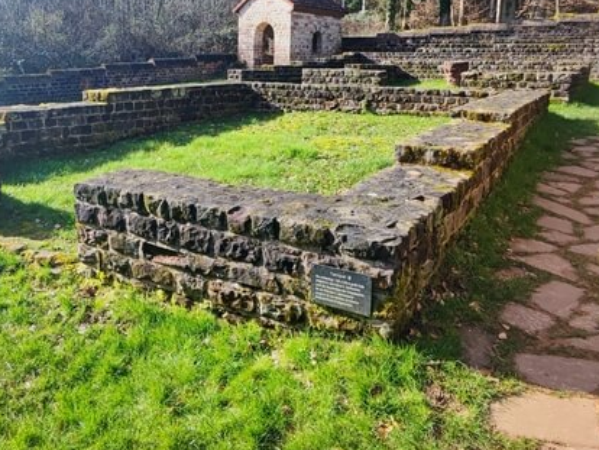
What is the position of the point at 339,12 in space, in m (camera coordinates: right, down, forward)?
(1.58, -8.81, 20.41)

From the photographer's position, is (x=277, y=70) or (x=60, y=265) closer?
(x=60, y=265)

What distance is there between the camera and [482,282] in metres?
3.49

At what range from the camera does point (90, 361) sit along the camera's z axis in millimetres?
2882

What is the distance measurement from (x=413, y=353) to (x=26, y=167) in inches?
251

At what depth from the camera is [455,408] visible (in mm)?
2449

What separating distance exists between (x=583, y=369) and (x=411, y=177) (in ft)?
4.86

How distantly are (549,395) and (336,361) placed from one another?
0.94m

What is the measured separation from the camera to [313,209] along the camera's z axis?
2925 mm

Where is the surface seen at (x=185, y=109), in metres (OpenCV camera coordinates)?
(-2.39, -2.43, 10.22)

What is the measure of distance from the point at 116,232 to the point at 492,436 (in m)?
2.42

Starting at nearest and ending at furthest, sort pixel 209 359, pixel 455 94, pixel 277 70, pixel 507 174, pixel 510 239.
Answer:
pixel 209 359
pixel 510 239
pixel 507 174
pixel 455 94
pixel 277 70

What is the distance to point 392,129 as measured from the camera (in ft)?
28.1

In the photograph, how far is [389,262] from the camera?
2614 millimetres

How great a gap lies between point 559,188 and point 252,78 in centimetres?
1100

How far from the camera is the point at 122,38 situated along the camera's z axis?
18741 millimetres

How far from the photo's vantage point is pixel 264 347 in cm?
287

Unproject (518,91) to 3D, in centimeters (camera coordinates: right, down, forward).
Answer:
(360, -228, 881)

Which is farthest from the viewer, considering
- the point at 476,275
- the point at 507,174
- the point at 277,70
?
the point at 277,70

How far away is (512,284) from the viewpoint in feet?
11.6

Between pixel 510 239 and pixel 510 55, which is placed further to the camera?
pixel 510 55

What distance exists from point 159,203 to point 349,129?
19.7ft

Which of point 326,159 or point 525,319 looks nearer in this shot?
point 525,319
